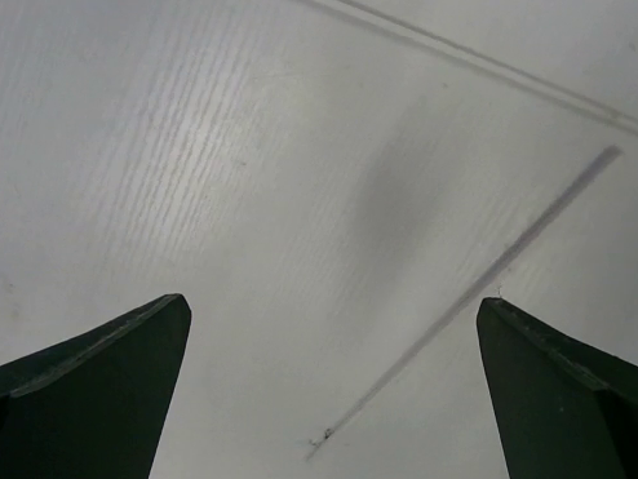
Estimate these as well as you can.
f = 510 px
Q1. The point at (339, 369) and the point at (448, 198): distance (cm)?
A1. Somewhere around 10.8 centimeters.

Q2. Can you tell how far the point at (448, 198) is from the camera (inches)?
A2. Looks like 9.5 inches.

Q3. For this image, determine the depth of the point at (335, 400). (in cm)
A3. The depth is 27.6 centimeters.

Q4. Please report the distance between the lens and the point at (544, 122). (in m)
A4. Roughly 0.227 meters from the viewpoint.

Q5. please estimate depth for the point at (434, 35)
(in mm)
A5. Looks like 224 millimeters.

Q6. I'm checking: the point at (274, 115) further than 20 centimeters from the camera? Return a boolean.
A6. True

